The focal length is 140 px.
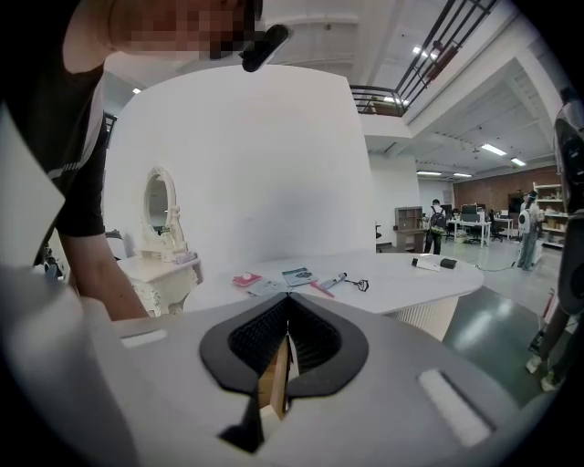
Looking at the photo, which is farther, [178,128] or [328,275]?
[178,128]

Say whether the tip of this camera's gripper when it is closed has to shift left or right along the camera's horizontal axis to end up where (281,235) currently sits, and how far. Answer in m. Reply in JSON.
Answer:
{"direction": "left", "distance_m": 0.053}

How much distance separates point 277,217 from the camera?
2.774 feet

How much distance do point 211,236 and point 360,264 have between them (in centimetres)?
97.2

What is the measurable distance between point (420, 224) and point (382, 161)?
203.9cm

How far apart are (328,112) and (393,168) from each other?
11.899 feet

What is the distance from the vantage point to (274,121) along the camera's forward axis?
78.1cm

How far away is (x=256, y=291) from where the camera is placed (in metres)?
0.463

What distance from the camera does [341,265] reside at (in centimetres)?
61.9

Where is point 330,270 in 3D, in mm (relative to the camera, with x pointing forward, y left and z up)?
(587, -176, -182)

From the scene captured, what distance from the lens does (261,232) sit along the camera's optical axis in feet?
2.852

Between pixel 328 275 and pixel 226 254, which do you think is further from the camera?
pixel 226 254

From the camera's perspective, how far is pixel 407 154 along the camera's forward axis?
9.815 feet

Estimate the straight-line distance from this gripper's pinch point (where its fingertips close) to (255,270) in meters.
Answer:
0.609

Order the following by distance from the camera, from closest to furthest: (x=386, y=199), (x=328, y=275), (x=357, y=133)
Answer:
(x=328, y=275), (x=357, y=133), (x=386, y=199)

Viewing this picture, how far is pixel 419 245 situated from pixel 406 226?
25.32 inches

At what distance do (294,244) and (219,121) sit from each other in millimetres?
1083

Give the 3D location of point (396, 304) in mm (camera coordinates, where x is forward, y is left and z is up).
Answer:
(295, -287, -204)

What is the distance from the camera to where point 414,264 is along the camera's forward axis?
46.7cm

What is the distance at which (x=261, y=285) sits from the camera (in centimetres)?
50.9

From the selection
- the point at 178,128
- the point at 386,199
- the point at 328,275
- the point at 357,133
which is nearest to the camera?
the point at 328,275

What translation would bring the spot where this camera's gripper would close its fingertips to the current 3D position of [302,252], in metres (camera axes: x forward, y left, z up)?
(0.744, -0.078, -0.088)

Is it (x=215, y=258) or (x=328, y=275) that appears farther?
(x=215, y=258)

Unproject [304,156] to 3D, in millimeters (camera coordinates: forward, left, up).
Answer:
(785, -81, 448)

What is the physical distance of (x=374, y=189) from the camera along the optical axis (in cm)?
326.2

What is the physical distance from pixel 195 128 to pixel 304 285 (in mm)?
1399

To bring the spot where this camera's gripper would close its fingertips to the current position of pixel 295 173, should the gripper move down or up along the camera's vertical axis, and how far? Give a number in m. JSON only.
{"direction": "up", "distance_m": 0.392}
